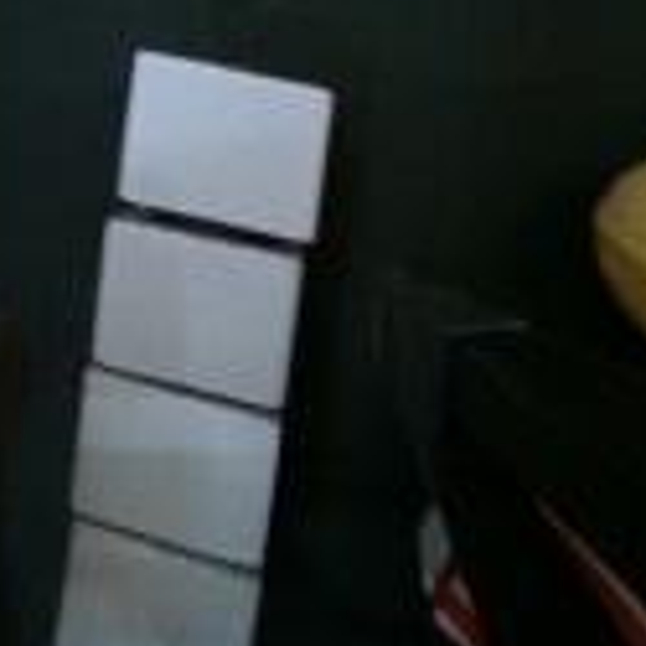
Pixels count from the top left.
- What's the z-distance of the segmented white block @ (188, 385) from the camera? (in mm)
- approximately 166 mm
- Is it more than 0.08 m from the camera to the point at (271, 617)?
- yes
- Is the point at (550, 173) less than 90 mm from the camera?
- no
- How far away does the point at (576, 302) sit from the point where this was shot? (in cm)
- approximately 18.5 cm
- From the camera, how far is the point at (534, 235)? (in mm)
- approximately 184 mm
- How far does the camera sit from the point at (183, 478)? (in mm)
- approximately 167 mm
